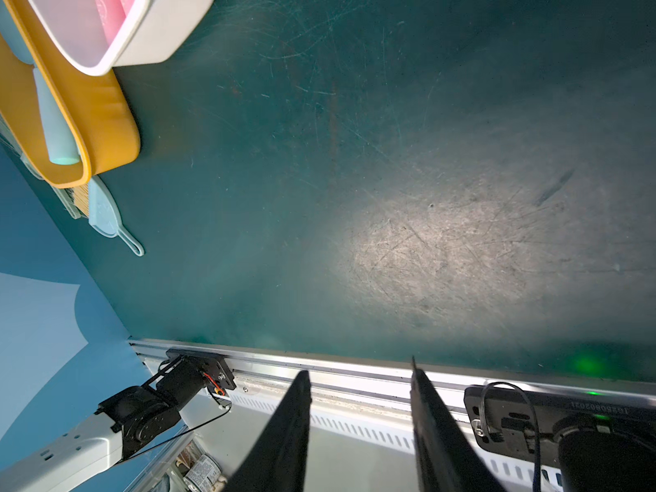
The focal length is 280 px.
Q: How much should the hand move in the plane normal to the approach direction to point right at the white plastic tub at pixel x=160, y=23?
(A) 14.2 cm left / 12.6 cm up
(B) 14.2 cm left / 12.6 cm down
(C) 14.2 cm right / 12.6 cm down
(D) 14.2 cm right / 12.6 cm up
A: (A) 14.2 cm left / 12.6 cm up
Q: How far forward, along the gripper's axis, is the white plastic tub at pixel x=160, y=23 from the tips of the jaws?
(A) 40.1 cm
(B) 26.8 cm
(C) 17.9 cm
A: (C) 17.9 cm
